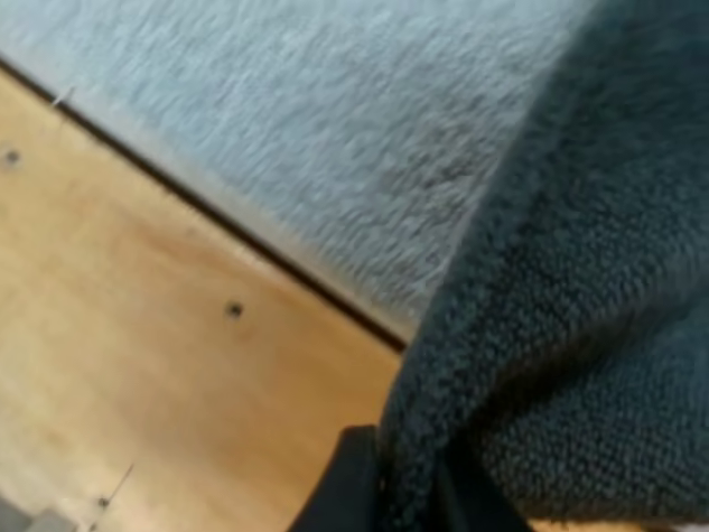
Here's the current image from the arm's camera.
As for pixel (523, 189) and pixel (202, 500), the farther away is pixel (202, 500).
As for pixel (682, 413) and pixel (108, 194), the farther away is pixel (108, 194).
Pixel (679, 169) is at a depth of 0.126 meters.
